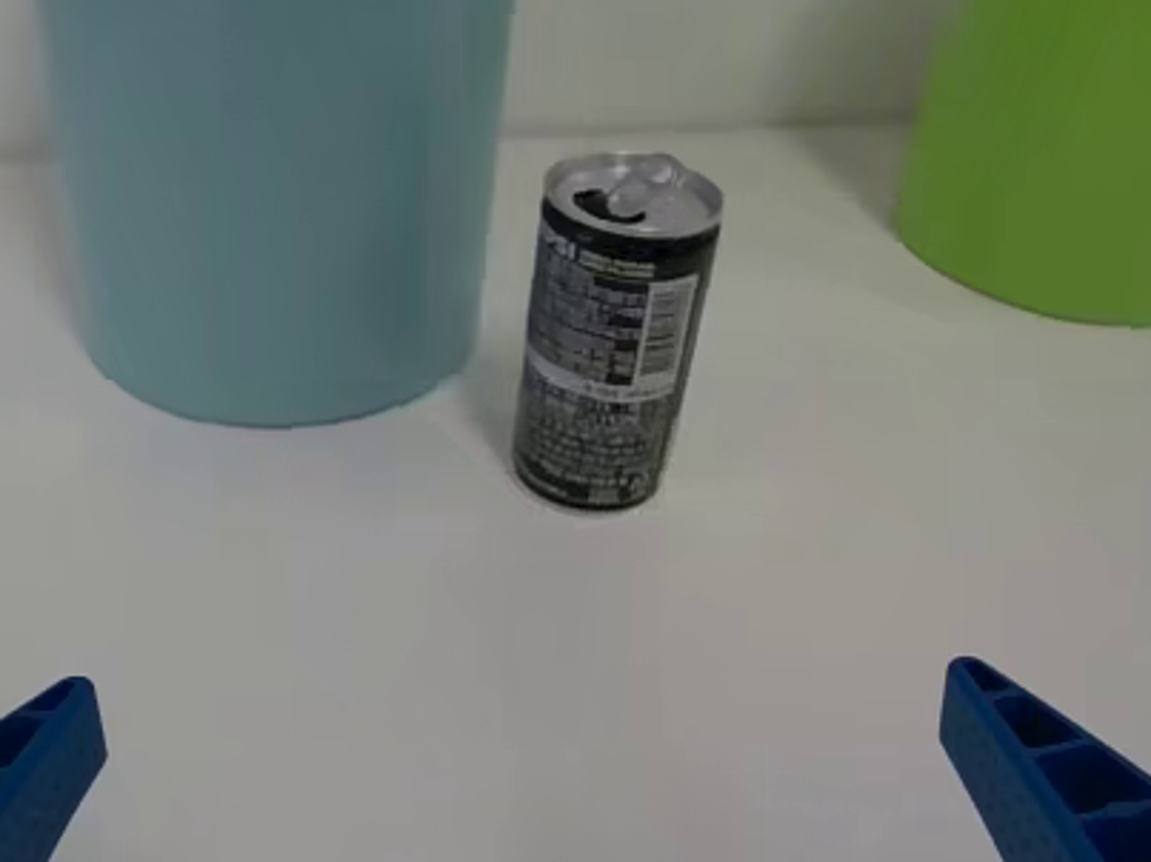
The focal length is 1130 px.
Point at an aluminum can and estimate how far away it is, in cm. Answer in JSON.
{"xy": [618, 332], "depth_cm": 31.9}
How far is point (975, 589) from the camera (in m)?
0.345
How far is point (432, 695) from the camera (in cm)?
29.1
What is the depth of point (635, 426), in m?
0.339
